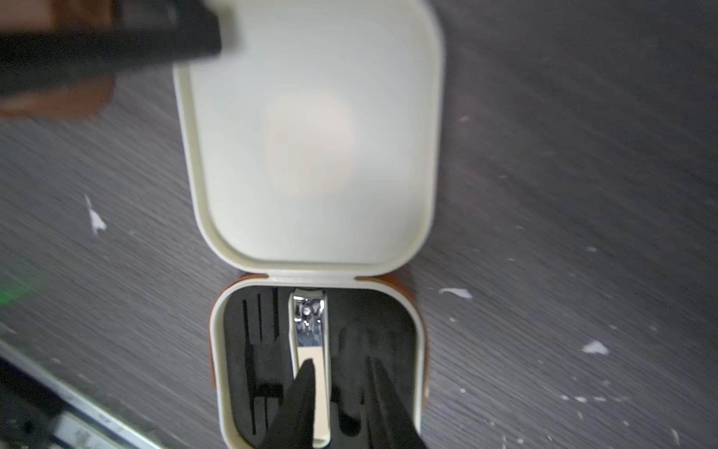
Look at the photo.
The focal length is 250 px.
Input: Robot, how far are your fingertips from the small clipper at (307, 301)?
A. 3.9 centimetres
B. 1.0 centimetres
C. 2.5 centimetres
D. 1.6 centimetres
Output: A
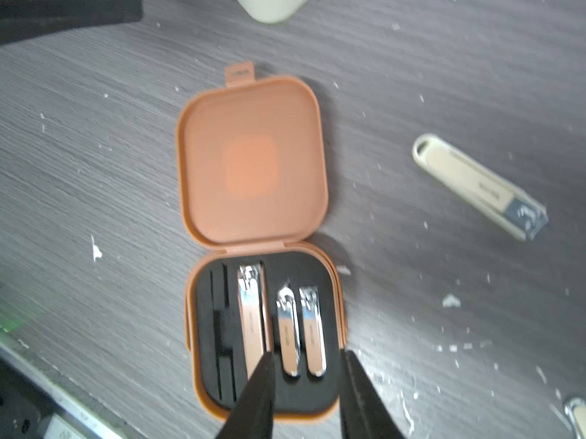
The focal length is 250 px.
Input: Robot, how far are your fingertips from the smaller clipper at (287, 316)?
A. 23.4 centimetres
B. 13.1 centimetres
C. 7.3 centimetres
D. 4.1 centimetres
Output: C
